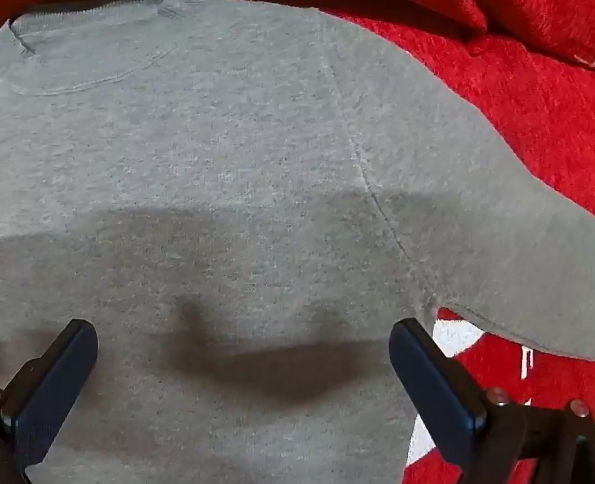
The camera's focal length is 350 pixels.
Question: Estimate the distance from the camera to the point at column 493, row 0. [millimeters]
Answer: 189 millimetres from the camera.

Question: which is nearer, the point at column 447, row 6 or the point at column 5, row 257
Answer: The nearer one is the point at column 5, row 257.

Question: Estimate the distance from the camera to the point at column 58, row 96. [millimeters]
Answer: Approximately 163 millimetres.

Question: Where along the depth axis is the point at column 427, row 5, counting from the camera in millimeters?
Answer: Estimated at 183 millimetres.

